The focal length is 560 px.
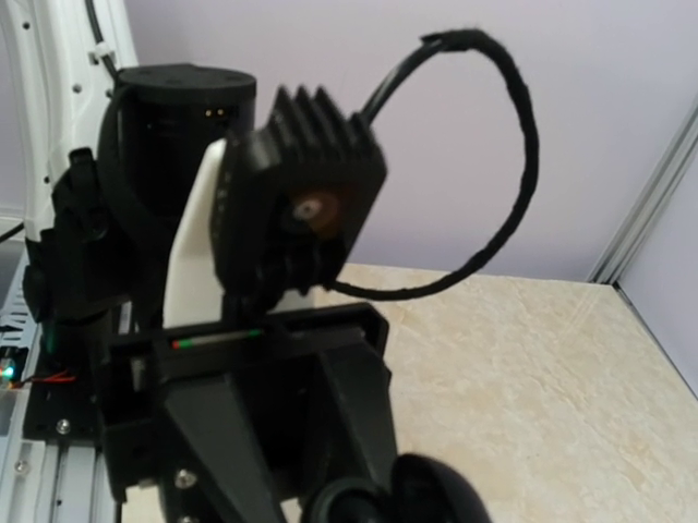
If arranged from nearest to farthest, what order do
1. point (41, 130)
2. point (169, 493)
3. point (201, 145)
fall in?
point (169, 493), point (201, 145), point (41, 130)

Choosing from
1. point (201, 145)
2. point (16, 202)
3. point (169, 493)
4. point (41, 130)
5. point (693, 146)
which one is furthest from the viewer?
point (693, 146)

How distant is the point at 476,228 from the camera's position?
789 millimetres

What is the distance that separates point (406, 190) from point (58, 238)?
49.9 cm

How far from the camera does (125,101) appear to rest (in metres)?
0.193

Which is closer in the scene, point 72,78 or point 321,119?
point 321,119

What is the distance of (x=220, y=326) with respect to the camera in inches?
6.67

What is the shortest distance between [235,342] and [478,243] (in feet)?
2.256

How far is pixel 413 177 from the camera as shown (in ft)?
2.333

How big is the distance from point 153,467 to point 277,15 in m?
0.498

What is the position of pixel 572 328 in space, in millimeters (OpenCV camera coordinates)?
(314, 92, 730)

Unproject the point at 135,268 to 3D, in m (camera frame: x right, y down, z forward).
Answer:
(-0.103, 0.003, 0.268)

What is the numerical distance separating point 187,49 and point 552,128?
1.543 feet

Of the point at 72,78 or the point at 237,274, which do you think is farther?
the point at 72,78

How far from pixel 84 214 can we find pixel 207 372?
0.519 feet

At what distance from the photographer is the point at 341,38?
0.575 m

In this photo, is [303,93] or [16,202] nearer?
[303,93]

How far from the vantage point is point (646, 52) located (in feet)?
2.153

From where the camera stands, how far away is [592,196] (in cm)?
80.1

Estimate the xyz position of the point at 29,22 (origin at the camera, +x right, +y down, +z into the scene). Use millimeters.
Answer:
(-208, -159, 322)

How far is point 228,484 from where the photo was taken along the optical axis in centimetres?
12.7

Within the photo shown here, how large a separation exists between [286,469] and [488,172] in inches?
24.31

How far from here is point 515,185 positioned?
0.755 meters
